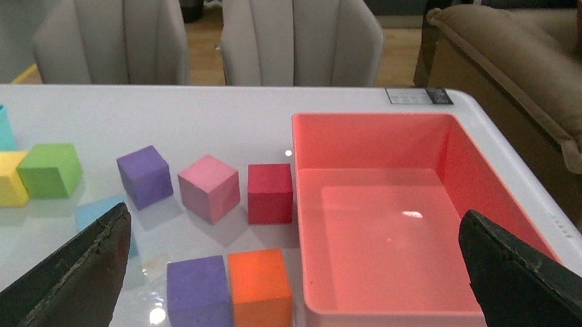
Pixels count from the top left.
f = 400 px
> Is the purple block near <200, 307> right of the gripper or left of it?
left
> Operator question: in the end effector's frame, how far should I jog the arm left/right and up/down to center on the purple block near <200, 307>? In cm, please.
left 6.9 cm and down 27.6 cm
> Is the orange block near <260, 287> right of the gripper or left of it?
left
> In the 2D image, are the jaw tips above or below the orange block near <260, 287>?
above
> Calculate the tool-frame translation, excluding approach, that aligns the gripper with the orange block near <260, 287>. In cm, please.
left 1.1 cm and down 27.3 cm
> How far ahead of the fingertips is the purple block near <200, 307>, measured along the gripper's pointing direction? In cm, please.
around 17.5 cm
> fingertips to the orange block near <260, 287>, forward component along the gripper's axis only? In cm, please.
around 19.7 cm
